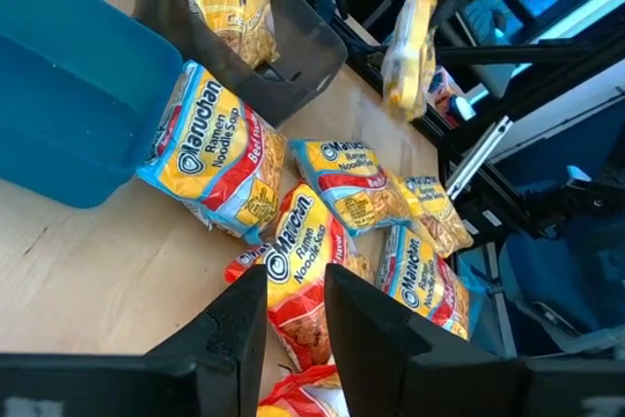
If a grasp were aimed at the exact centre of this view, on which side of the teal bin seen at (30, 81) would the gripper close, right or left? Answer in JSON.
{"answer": "right"}
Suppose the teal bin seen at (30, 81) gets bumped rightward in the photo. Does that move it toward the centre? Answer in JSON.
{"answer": "yes"}
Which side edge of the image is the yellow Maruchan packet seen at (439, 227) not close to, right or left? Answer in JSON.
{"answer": "left"}
